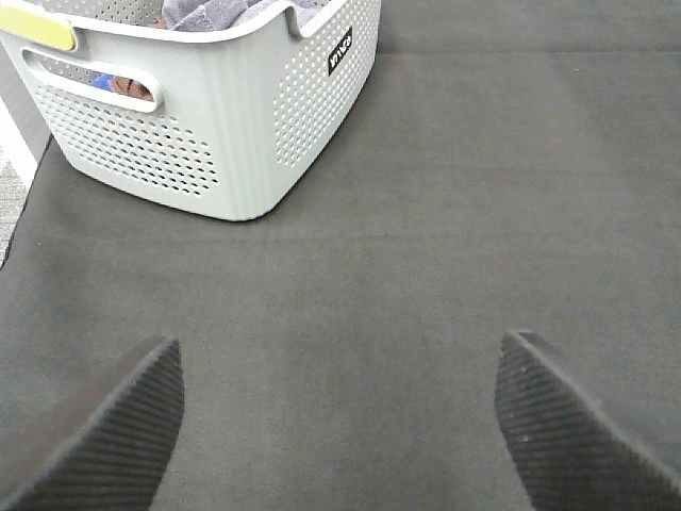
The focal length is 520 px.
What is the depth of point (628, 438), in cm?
7.6
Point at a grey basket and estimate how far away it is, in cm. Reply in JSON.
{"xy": [223, 150], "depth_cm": 41.0}
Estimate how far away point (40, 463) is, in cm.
6.9
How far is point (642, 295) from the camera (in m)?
0.438
